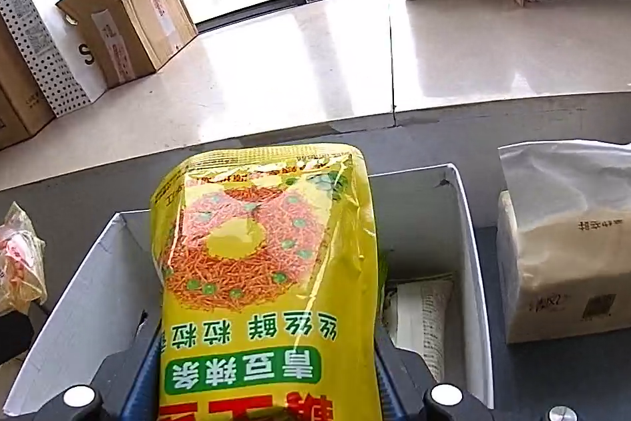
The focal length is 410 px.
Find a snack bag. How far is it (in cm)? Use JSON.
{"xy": [264, 244], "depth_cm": 10.7}
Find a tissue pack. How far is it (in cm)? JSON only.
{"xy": [587, 250], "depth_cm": 20.2}
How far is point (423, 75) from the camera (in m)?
0.346
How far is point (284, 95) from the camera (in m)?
0.411
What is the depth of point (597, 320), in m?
0.211
